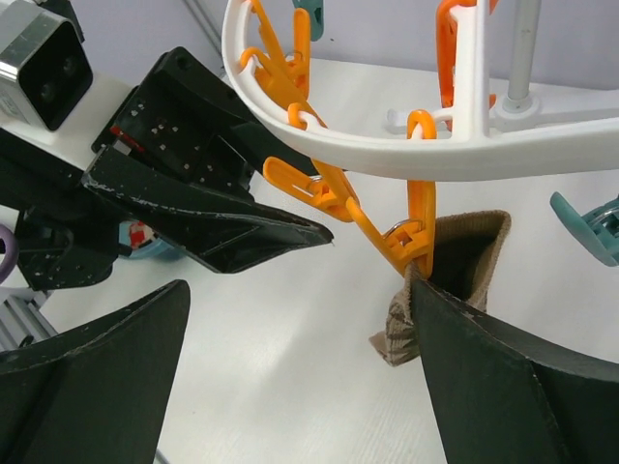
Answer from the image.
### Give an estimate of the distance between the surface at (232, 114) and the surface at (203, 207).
6.3 cm

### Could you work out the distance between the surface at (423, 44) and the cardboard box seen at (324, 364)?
no cardboard box in view

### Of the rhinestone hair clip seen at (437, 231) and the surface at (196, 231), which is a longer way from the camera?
not in view

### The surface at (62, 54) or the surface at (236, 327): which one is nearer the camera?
the surface at (62, 54)

